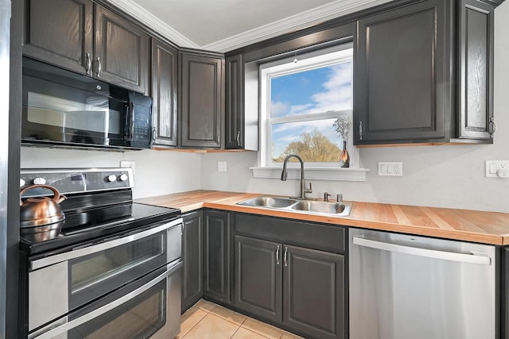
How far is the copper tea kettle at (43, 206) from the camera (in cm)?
110.6
